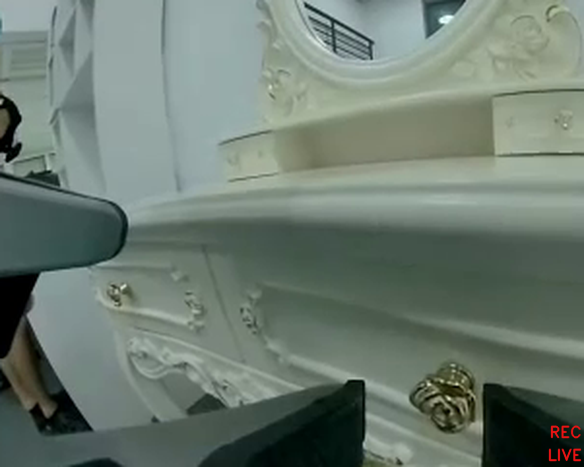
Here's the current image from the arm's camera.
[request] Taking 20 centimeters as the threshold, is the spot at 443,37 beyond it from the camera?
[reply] Yes.
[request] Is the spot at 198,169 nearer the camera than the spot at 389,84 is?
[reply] No.
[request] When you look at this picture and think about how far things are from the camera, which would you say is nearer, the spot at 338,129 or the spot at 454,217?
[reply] spot at 454,217
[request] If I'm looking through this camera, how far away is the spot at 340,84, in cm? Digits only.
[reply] 50.7
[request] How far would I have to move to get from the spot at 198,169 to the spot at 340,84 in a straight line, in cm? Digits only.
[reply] 56.7
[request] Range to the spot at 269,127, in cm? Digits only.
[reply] 52.0
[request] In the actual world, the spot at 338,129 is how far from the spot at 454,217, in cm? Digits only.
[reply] 47.1
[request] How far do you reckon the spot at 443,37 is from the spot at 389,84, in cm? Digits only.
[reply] 11.6
